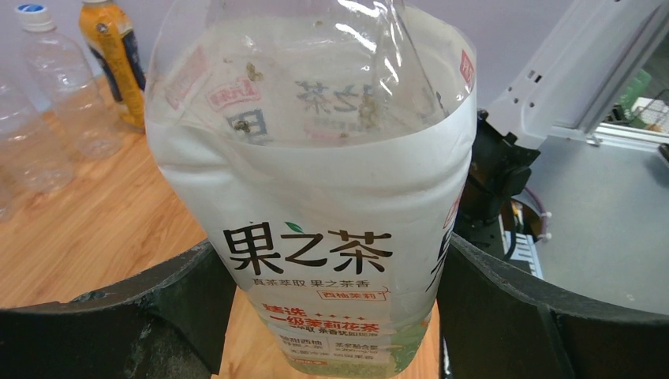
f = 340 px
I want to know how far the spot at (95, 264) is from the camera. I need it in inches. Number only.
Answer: 15.9
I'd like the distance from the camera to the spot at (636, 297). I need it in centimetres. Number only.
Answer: 42.9
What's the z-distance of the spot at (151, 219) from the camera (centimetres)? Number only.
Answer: 45.6
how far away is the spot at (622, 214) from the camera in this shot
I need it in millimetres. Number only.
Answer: 534
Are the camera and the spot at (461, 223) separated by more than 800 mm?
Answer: No.
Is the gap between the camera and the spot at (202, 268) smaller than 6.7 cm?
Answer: No.
